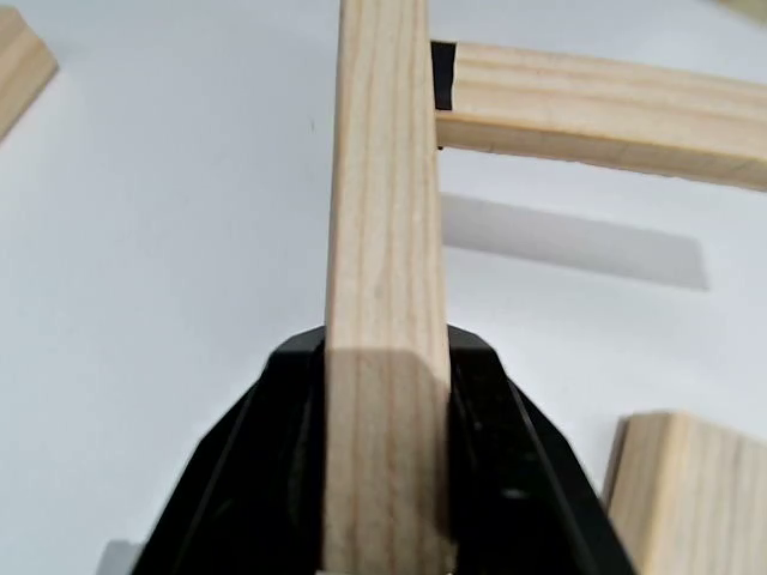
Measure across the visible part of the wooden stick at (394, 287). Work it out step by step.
True size ~ 2.4 cm
Edges: (328, 287), (443, 287)
Size in pixels = 443 - 328 = 115 px
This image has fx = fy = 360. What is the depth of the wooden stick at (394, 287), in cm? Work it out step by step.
Distance from the camera = focal length * true size / size in pixels = 360 * 2.4 / 115 = 7.5 cm
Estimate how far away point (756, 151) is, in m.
0.098
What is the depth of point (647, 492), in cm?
9.1
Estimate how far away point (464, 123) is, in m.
0.104
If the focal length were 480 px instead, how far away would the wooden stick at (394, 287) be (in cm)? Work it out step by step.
Distance from the camera = focal length * true size / size in pixels = 480 * 2.4 / 115 = 10.0 cm
